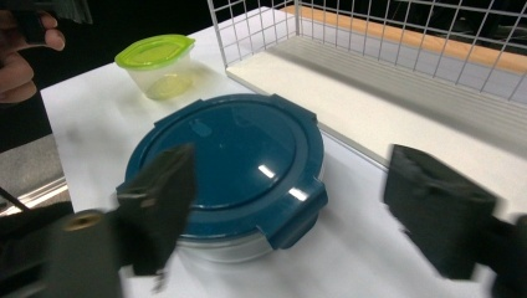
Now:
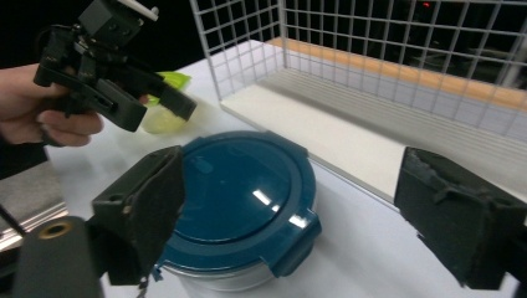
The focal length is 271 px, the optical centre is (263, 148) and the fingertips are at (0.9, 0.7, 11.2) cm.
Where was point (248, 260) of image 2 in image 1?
[244, 228]
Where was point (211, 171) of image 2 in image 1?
[210, 135]
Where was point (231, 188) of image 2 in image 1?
[230, 152]
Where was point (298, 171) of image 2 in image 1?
[305, 138]
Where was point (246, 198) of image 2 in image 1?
[246, 163]
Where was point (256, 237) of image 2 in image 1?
[254, 205]
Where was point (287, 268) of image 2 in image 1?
[287, 241]
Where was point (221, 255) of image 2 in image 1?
[217, 222]
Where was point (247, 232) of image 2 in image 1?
[246, 199]
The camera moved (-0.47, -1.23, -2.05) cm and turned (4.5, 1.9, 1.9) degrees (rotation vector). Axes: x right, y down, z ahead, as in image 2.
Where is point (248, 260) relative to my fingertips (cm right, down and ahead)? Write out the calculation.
Match in image 1: (244, 228)
Lens distortion: small
With the camera's turn undone = (244, 228) rotated by (-4.5, -1.9, -1.9) degrees = (237, 253)
Parallax in x = 237 - 248 = -11 px
Pixels from centre = 237 - 263 = -26 px
Depth = (focal length * move right - pixels from centre * move ahead) / parallax = (271 * (-0.47) - (-26) * (-2.05)) / (-11) = (-127.37 - 53.3) / (-11) = -180.67 / (-11) = 16.4 cm
Right of the camera = (x - centre x) * depth / focal length = (248 - 263) * 16.4 / 271 = -0.9 cm
Down from the camera = (y - centre y) * depth / focal length = (260 - 148) * 16.4 / 271 = 6.8 cm
From the fingertips = (right, down, depth) - fingertips = (-0.9, 6.8, 16.4) - (0.9, 0.7, 11.2) = (-1.8, 6.1, 5.2) cm
Between the fingers? no
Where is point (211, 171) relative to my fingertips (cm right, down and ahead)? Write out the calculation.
Match in image 1: (210, 135)
Lens distortion: small
With the camera's turn undone = (210, 135) rotated by (-4.5, -1.9, -1.9) degrees = (201, 158)
Parallax in y = 158 - 171 = -13 px
Pixels from centre = 158 - 148 = 10 px
Depth = (focal length * move down - pixels from centre * move ahead) / parallax = (271 * (-1.23) - 10 * (-2.05)) / (-13) = (-333.33 - (-20.5)) / (-13) = -312.83 / (-13) = 24.1 cm
Right of the camera = (x - centre x) * depth / focal length = (211 - 263) * 24.1 / 271 = -4.6 cm
Down from the camera = (y - centre y) * depth / focal length = (171 - 148) * 24.1 / 271 = 2.0 cm
From the fingertips = (right, down, depth) - fingertips = (-4.6, 2.0, 24.1) - (0.9, 0.7, 11.2) = (-5.5, 1.3, 12.9) cm
Between the fingers? no
